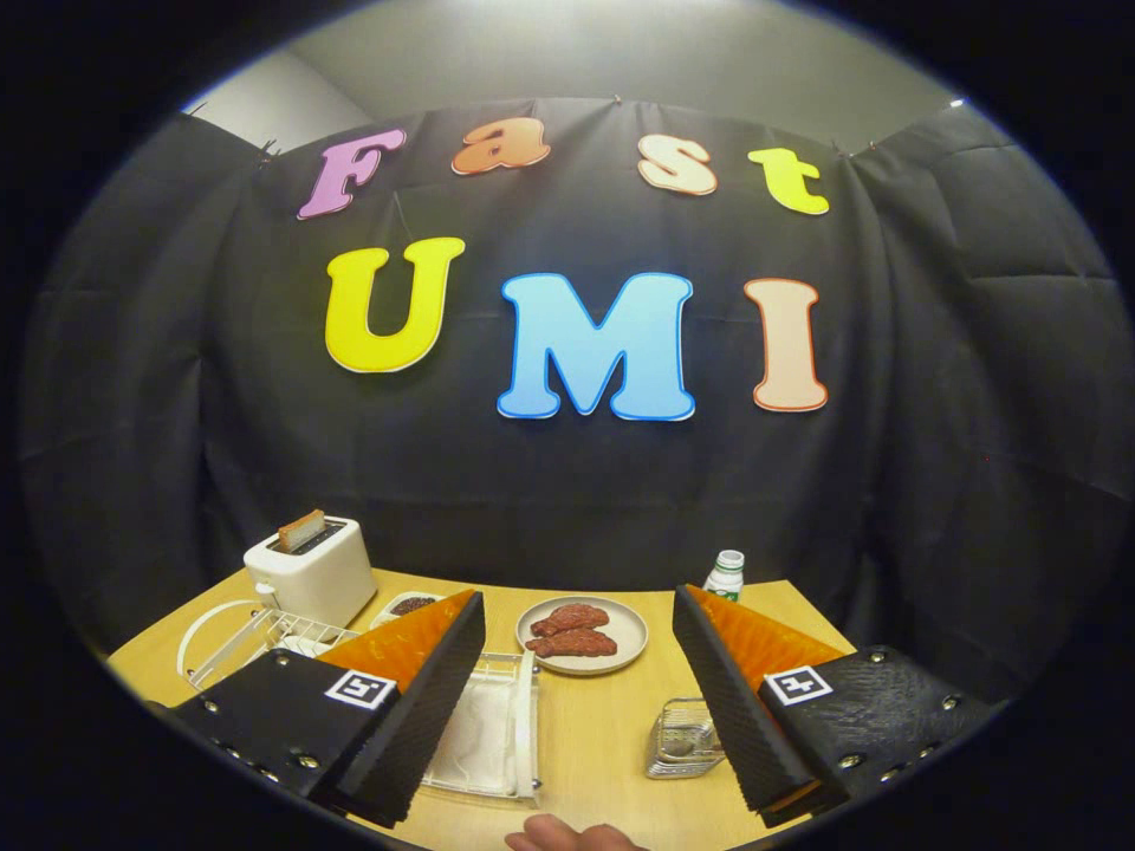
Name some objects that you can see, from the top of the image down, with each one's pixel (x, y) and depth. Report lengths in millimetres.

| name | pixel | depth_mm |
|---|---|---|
| blue letter M | [641, 327] | 648 |
| yellow letter U | [349, 340] | 647 |
| pink letter I | [790, 383] | 656 |
| bread slice | [294, 534] | 449 |
| white bottle | [726, 578] | 441 |
| white toaster | [329, 579] | 448 |
| brown fried chicken | [574, 616] | 552 |
| white plate | [629, 632] | 527 |
| brown fried chicken | [576, 642] | 483 |

